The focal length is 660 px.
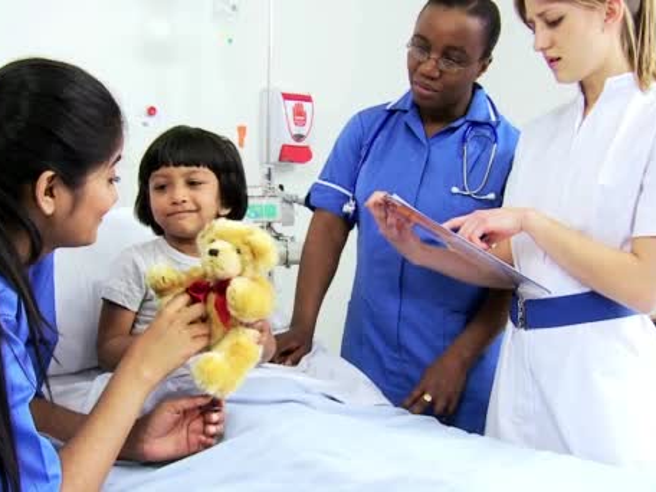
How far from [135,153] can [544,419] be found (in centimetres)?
160

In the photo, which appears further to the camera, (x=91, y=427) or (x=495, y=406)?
(x=495, y=406)

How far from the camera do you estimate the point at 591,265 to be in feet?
3.35

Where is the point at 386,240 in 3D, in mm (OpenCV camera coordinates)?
(133, -12, 1513)

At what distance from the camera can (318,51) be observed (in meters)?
2.80

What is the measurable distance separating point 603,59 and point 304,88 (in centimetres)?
178

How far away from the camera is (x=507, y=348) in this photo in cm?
124

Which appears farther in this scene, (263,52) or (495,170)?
(263,52)

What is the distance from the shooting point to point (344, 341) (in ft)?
5.49

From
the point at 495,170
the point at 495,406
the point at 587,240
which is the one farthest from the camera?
the point at 495,170

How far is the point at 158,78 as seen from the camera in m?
2.29

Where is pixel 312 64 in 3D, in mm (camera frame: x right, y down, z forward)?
(-65, -776, 2794)

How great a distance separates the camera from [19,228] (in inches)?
32.6

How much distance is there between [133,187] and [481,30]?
50.7 inches

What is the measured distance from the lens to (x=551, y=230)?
3.46 ft

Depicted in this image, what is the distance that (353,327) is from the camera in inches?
63.9

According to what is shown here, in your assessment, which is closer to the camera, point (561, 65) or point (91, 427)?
point (91, 427)

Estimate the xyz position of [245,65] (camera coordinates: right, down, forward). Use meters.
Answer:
(-0.33, -0.71, 2.57)

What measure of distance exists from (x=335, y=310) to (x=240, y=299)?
2007 millimetres

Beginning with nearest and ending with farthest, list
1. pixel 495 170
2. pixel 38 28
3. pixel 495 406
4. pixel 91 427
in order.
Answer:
pixel 91 427 → pixel 495 406 → pixel 495 170 → pixel 38 28

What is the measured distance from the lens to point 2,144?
784 millimetres

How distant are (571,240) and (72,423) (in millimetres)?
870

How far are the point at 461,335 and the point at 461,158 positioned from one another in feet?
1.30
